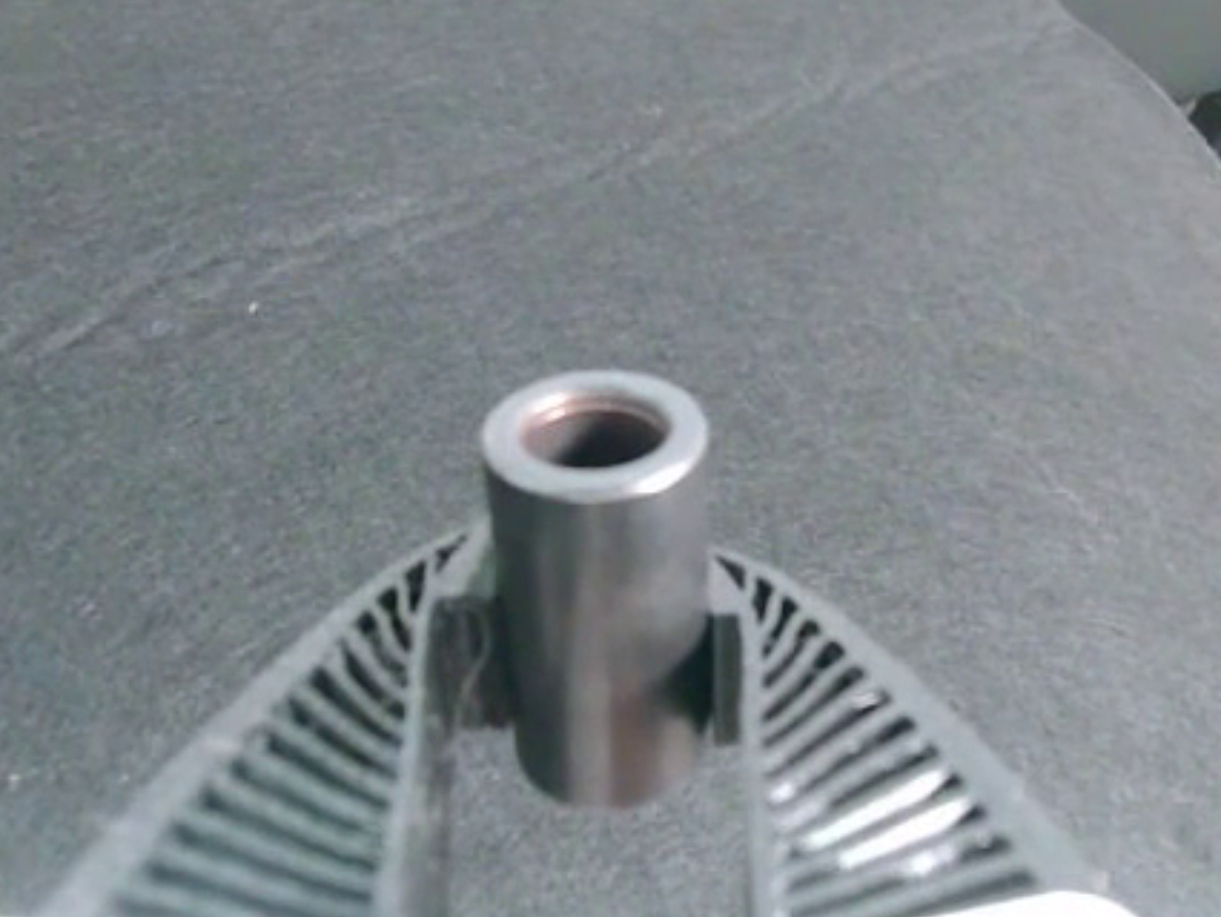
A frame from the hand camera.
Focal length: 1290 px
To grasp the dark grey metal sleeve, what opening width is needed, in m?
0.020
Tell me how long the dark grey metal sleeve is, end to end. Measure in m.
0.044
